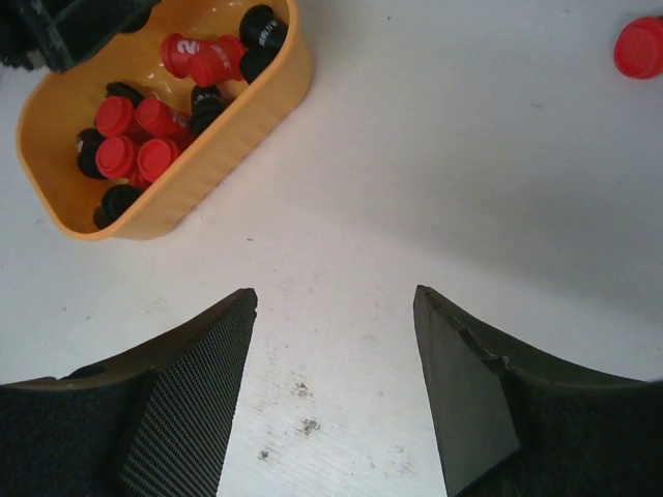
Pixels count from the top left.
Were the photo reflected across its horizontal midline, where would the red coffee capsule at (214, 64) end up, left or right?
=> left
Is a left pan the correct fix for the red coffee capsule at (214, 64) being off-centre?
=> yes
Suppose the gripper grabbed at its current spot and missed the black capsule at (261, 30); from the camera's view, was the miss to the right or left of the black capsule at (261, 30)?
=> right
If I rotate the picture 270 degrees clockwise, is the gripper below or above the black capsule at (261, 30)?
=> above
